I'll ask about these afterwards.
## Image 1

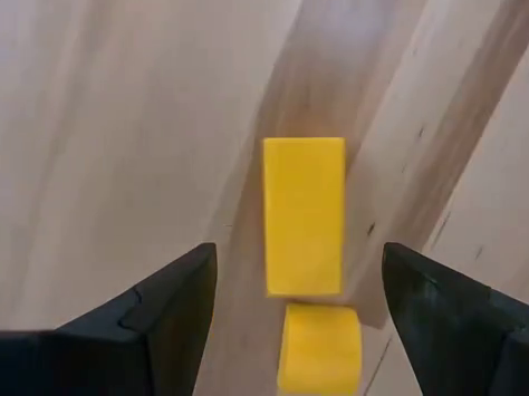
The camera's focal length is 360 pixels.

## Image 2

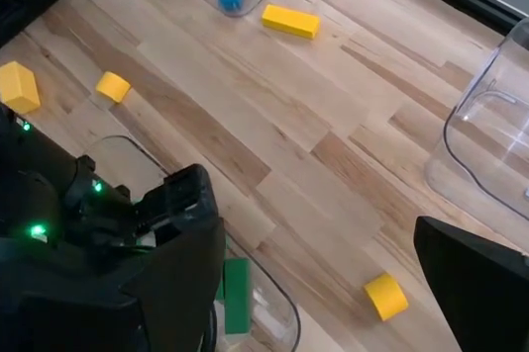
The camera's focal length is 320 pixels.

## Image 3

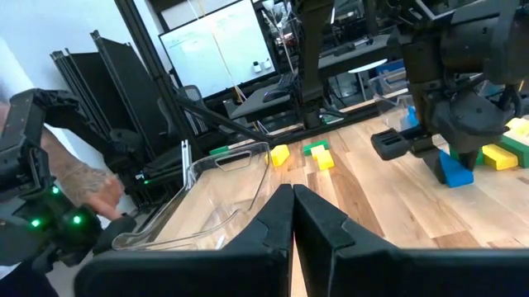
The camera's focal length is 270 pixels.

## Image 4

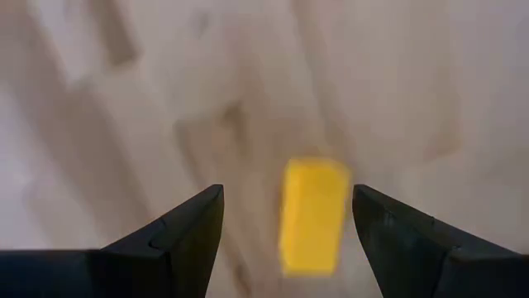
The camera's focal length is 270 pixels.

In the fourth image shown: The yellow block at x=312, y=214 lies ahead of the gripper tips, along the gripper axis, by 2.6 cm.
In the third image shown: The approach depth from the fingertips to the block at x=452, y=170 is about 23.3 cm.
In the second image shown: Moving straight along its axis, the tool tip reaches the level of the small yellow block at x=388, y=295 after 15.7 cm.
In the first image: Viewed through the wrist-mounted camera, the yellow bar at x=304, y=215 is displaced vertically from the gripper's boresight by 0.4 cm up.
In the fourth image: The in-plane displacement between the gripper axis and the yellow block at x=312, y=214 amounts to 1.5 cm right and 2.5 cm down.
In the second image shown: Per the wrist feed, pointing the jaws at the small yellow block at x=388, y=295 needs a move down.
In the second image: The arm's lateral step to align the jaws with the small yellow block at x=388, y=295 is 8.0 cm right.
